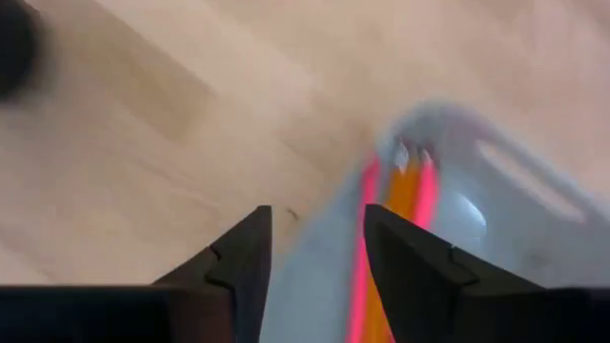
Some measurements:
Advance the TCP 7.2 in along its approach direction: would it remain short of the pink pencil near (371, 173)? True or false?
False.
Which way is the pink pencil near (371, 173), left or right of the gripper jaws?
Right.
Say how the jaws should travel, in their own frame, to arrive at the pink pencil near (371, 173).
Right by 1.8 in, then down by 1.1 in, then forward by 4.0 in.
